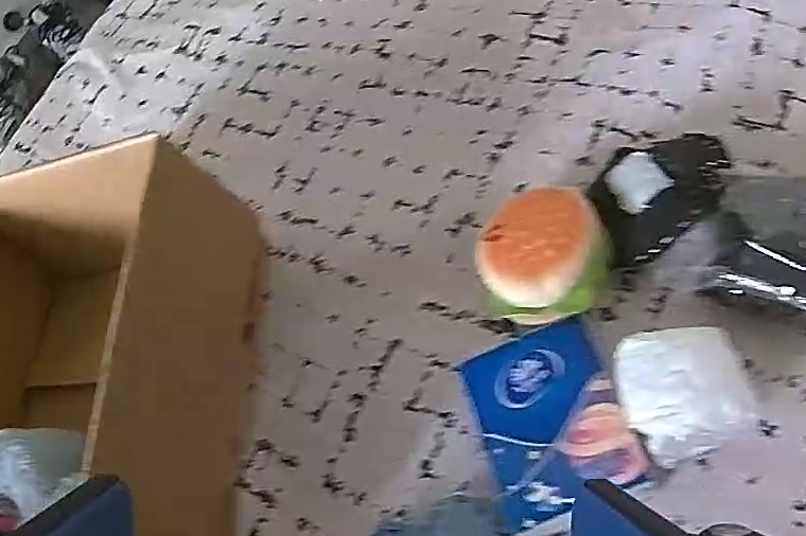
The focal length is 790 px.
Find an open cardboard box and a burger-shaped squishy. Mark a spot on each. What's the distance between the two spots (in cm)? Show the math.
Open cardboard box: at (178, 340), depth ≈ 31.1 cm
Burger-shaped squishy: at (544, 255), depth ≈ 29.2 cm
Difference across the image ≈ 14.5 cm
Depth difference = 31.1 - 29.2 = 1.9 cm
Total distance = √(difference across the image² + depth difference²) = √(14.5² + 1.9²) = 14.6 cm
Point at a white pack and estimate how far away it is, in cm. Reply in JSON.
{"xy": [682, 393], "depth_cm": 24.9}
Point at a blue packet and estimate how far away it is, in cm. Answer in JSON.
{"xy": [549, 414], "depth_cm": 27.3}
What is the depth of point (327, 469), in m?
0.330
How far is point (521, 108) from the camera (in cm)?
37.1
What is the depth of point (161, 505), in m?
0.288
